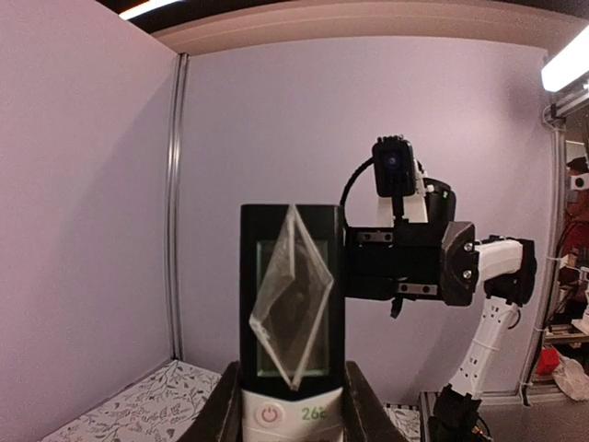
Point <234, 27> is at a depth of 230 cm.
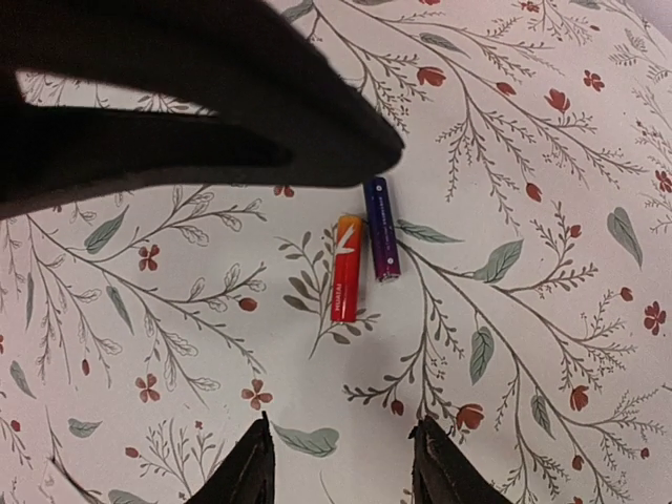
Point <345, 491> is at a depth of 12 cm.
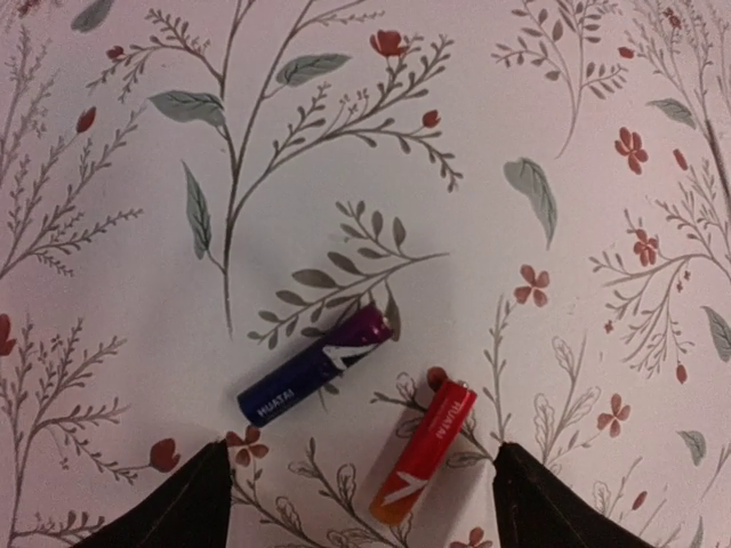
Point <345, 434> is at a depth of 10 cm.
